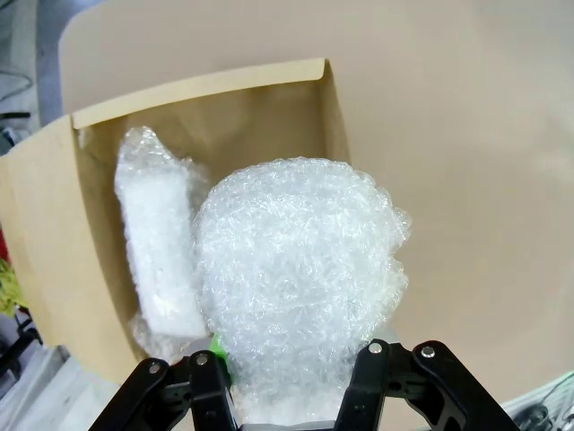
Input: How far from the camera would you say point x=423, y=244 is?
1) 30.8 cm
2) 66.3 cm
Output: 1)
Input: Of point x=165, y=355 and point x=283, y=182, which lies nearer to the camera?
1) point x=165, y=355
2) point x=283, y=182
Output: 2)
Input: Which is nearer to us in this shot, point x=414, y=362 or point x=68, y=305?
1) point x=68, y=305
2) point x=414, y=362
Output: 2)
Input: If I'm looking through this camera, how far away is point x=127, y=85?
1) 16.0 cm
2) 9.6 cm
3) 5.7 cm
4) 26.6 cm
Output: 4)
